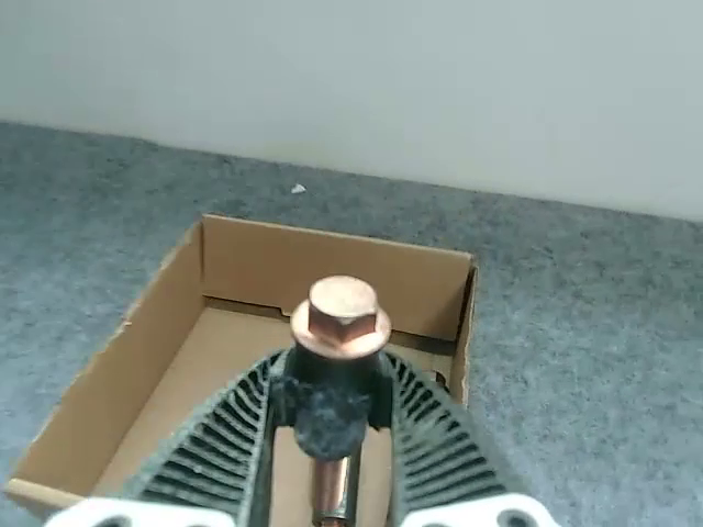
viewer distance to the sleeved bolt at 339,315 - 101 millimetres
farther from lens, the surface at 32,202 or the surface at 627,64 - The surface at 32,202
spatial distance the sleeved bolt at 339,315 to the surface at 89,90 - 419 millimetres
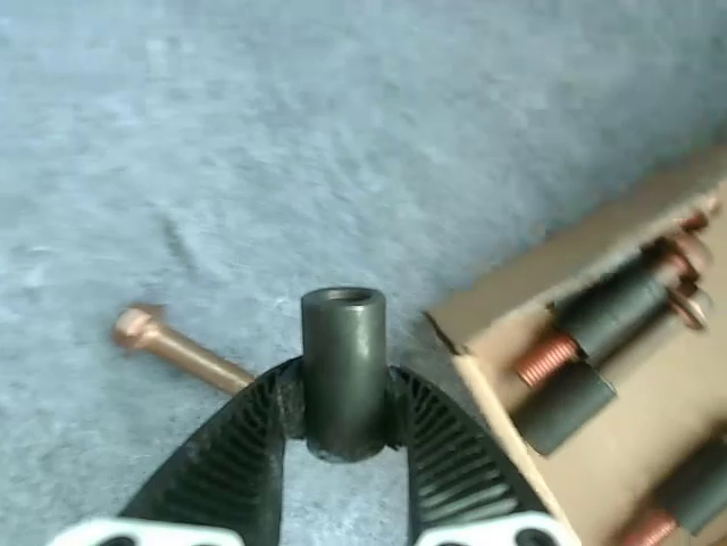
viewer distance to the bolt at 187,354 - 168 millimetres
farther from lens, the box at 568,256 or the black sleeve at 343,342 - The box
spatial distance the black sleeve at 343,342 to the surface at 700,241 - 133 millimetres
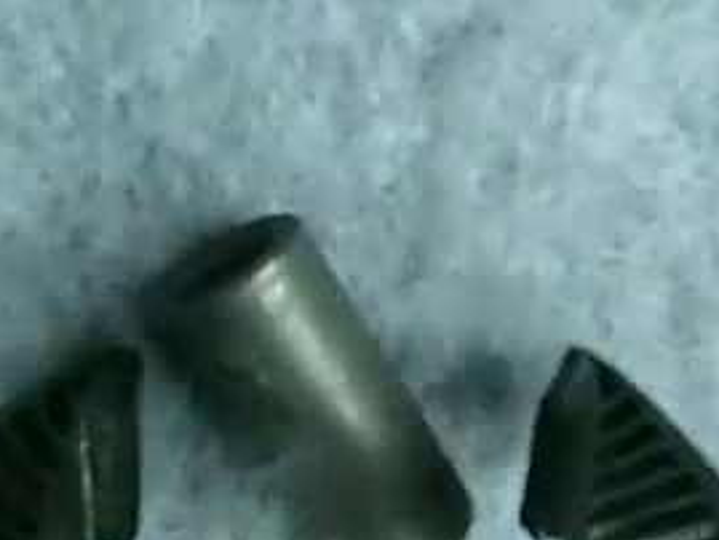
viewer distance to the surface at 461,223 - 126 millimetres
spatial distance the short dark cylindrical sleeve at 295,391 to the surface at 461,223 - 27 millimetres
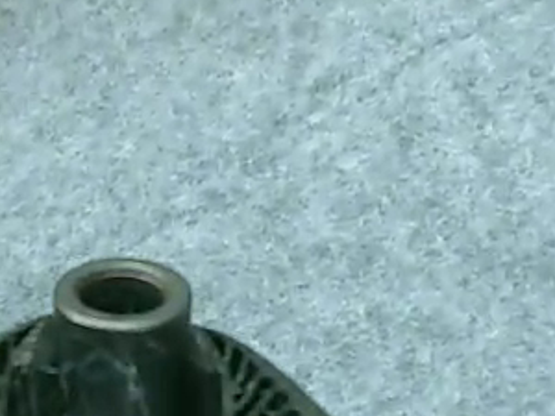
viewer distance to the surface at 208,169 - 214 millimetres
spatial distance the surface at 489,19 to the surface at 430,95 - 27 millimetres
